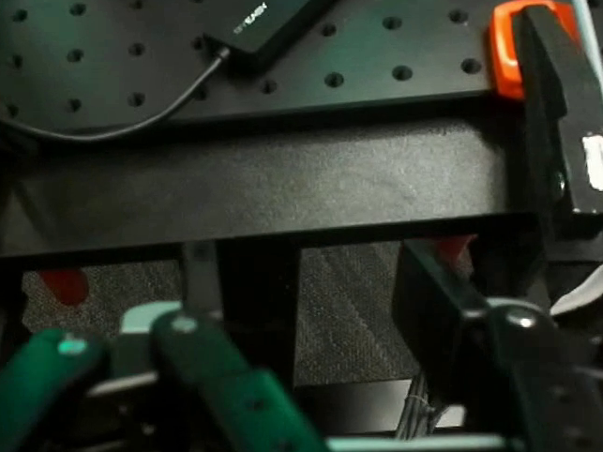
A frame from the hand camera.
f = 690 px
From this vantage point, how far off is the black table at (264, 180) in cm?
Approximately 27 cm.

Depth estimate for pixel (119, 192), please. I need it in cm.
Approximately 26 cm.

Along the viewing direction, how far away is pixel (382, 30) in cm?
Approximately 29 cm.

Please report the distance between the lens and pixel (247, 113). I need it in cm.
Approximately 27 cm.

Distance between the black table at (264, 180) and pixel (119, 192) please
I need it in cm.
Approximately 6 cm.

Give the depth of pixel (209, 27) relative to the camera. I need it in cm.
Approximately 28 cm.

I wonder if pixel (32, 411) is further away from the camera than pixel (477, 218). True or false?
False.

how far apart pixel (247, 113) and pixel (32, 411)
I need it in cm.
Approximately 19 cm.

